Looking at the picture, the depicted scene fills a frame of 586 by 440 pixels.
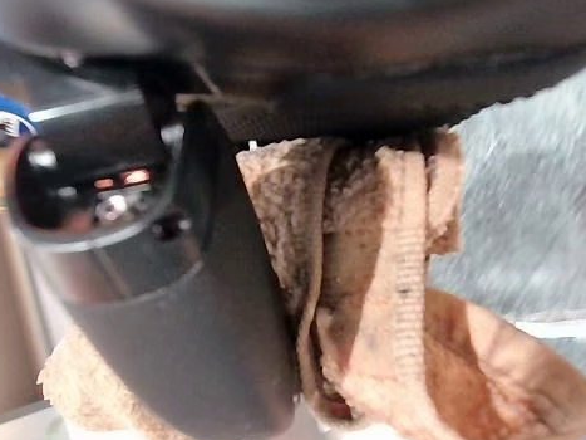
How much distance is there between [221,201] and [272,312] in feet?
0.089

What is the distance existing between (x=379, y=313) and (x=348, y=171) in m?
0.030

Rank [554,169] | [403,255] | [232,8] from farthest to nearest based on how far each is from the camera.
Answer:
[554,169], [403,255], [232,8]

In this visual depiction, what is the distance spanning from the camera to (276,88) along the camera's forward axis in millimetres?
62

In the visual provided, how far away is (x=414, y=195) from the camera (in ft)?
0.239

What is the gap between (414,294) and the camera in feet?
0.239

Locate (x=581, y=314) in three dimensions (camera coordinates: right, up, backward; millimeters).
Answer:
(136, -45, -172)

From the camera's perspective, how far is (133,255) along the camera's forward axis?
55 millimetres

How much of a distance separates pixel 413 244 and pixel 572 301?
0.504 feet

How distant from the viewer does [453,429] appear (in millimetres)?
82

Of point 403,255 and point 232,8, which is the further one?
point 403,255

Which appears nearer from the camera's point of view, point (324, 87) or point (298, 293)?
point (324, 87)

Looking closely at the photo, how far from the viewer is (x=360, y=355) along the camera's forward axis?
7.7cm

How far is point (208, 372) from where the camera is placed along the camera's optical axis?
0.072m

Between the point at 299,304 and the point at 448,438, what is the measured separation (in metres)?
0.043

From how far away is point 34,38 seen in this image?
0.049 m

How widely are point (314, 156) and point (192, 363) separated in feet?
0.156

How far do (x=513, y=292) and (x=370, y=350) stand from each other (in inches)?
5.92

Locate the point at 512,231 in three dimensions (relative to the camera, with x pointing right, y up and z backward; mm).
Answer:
(112, -6, -190)

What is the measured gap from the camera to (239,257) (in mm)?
65

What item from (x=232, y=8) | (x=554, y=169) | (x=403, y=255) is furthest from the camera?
(x=554, y=169)

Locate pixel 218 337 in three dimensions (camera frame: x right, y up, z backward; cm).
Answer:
(-1.3, -2.1, -6.7)

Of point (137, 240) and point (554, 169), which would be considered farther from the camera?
point (554, 169)
